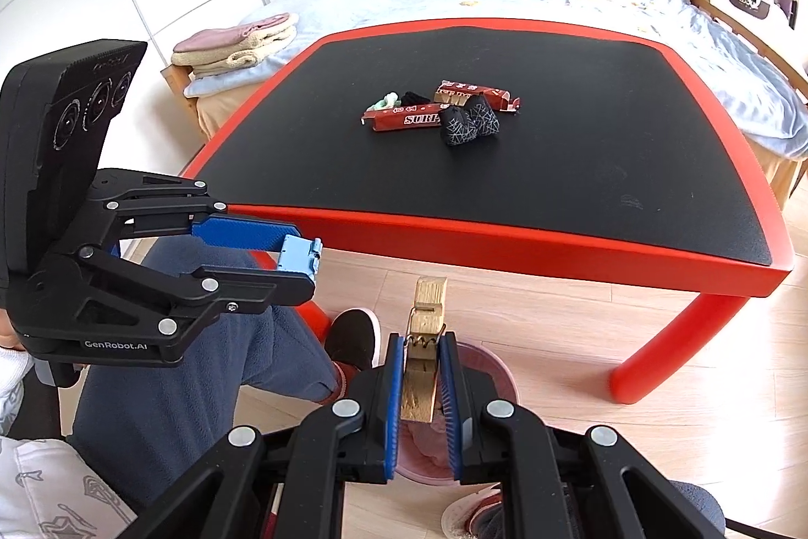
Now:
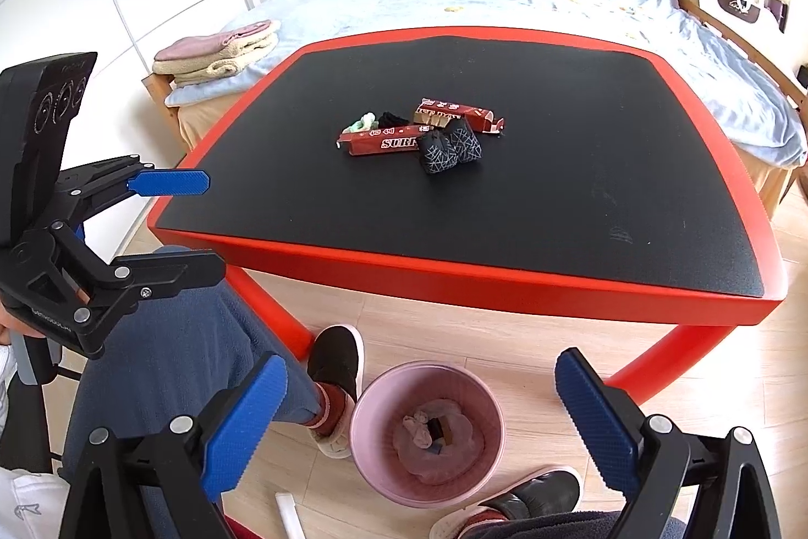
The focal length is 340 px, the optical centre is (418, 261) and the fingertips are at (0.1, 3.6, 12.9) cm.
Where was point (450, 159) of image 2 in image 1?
[470, 132]
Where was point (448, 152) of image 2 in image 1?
[468, 125]
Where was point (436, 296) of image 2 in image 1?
[459, 258]
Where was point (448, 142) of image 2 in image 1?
[468, 116]
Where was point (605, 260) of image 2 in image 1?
[616, 223]
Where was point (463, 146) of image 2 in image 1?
[482, 120]
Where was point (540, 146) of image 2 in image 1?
[555, 124]
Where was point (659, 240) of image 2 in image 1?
[668, 208]
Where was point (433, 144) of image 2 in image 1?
[454, 117]
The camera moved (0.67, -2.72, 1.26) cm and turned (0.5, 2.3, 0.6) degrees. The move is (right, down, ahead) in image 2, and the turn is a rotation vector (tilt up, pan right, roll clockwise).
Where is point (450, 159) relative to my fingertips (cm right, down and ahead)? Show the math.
In image 1: (470, 132)
Lens distortion: too large to triangulate
Estimated depth ≈ 27.2 cm
Right of the camera ≈ 2.6 cm
Down from the camera ≈ -8.4 cm
From the fingertips = (right, down, depth) − fingertips = (2.6, -8.4, 27.2) − (0.1, 3.6, 12.9) = (2.5, -12.0, 14.3) cm
Between the fingers? no
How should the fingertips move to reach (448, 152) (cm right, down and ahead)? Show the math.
In image 1: (468, 125)
Lens distortion: too large to triangulate
Estimated depth ≈ 26.9 cm
Right of the camera ≈ 2.5 cm
Down from the camera ≈ -9.0 cm
From the fingertips = (right, down, depth) − fingertips = (2.5, -9.0, 26.9) − (0.1, 3.6, 12.9) = (2.4, -12.6, 14.0) cm
Between the fingers? no
